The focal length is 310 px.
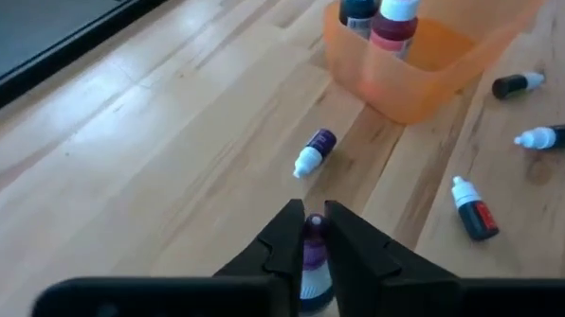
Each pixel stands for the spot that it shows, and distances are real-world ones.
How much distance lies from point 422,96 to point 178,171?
0.212 meters

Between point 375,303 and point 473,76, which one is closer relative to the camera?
point 375,303

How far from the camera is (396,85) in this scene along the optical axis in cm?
25.1

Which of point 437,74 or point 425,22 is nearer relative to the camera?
point 437,74

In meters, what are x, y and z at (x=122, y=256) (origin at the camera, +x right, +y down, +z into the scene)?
(-0.116, 0.072, 0.223)

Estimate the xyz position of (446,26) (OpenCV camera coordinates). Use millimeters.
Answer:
(197, -159, 362)

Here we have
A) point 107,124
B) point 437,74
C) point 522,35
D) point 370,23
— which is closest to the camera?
point 437,74

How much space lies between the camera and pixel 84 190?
25.7 centimetres

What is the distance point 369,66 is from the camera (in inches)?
10.27

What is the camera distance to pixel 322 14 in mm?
388

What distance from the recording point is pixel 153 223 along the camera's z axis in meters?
0.237

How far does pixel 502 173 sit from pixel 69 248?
345mm

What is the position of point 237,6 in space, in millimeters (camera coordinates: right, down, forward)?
(-59, -200, 404)

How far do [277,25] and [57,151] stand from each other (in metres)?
0.271

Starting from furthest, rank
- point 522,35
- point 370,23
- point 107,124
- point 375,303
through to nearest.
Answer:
1. point 522,35
2. point 107,124
3. point 370,23
4. point 375,303

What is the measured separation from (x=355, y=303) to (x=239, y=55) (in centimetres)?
32.1

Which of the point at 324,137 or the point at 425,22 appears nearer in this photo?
the point at 324,137

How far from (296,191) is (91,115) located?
21.8 cm

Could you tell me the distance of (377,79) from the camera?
26.2cm

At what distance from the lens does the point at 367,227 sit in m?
0.083

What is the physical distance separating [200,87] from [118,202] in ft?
0.458

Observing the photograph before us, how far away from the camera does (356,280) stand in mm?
71

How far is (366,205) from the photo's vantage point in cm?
23.7
